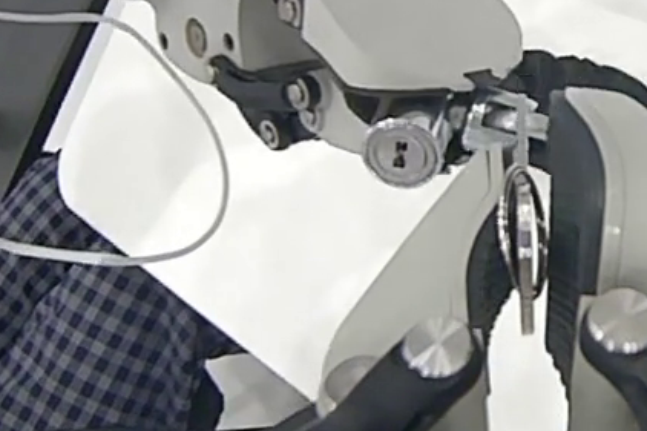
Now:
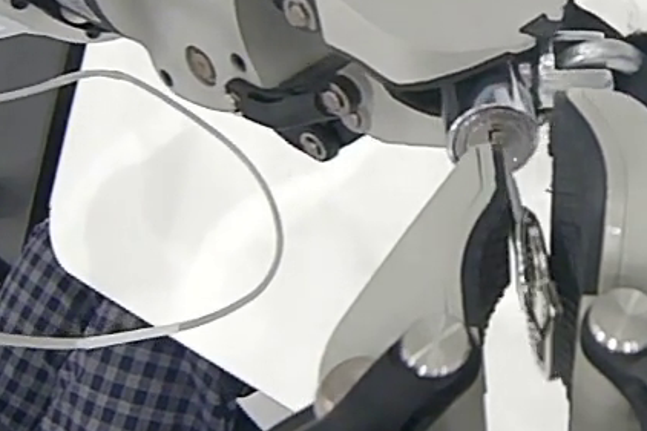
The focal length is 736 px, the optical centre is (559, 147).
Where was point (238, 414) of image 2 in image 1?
[203, 374]
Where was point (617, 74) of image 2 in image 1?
moved
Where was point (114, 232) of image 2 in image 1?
[124, 176]
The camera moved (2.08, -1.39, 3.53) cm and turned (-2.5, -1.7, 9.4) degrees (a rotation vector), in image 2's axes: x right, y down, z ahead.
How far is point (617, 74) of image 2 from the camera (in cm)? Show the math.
Same point in image 1: it moved, so can't triangulate
Depth ≈ 17.3 cm
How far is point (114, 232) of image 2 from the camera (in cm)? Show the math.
Same point in image 1: (124, 176)
Lens distortion: small
Without the rotation = (124, 176) rotated by (2.5, 1.7, -9.4) degrees = (162, 211)
Parallax in x = 162 − 114 = 48 px
Pixels from centre = 162 − 559 = -397 px
Depth = (focal length × move right − pixels from centre × move ahead) ÷ parallax = (736 × 2.08 − (-397) × 3.53) ÷ 48 = (1530.88 − (-1401.41)) ÷ 48 = 2932.29 ÷ 48 = 61.1 cm
